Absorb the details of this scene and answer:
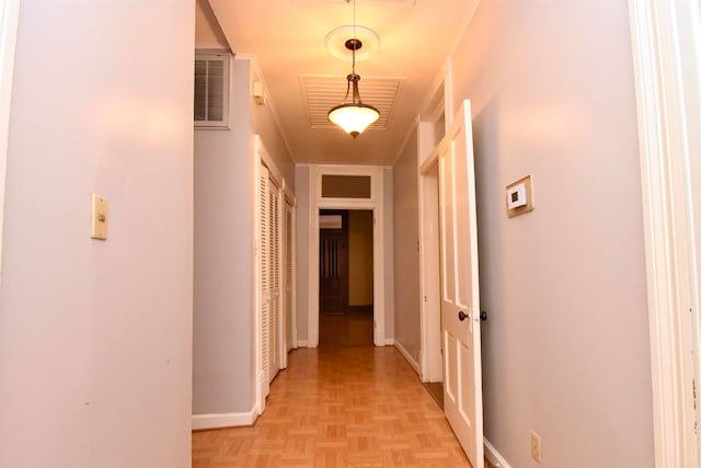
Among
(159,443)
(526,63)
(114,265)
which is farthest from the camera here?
(526,63)

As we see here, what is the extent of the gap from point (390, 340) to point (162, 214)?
4.66 m

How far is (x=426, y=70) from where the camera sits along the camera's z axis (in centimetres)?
301

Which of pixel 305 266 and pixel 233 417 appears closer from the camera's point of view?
pixel 233 417

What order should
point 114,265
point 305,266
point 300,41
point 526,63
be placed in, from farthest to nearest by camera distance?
point 305,266 → point 300,41 → point 526,63 → point 114,265

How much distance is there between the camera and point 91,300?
1.00 m

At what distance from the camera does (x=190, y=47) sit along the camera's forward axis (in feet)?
5.57

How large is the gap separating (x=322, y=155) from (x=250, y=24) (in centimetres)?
284

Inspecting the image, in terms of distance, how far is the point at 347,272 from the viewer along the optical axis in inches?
395

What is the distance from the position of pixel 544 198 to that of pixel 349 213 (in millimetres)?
8701

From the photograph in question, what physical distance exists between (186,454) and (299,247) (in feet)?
13.2

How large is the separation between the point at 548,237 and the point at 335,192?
4362mm

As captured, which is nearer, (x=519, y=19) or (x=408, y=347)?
(x=519, y=19)

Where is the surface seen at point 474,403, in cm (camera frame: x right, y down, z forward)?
(64, 87, 199)

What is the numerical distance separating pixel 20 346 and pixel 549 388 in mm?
1697

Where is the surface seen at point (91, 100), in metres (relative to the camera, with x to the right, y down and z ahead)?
(-0.67, -0.34, 0.99)

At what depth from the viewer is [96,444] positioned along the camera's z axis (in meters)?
1.01

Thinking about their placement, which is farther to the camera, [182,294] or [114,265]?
[182,294]

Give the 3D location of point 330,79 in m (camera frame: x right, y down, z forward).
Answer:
(-0.16, -1.26, 3.14)

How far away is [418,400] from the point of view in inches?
124

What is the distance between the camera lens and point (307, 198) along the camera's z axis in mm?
5629

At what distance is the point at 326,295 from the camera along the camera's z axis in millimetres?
9812

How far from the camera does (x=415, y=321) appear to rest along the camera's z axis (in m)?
4.12
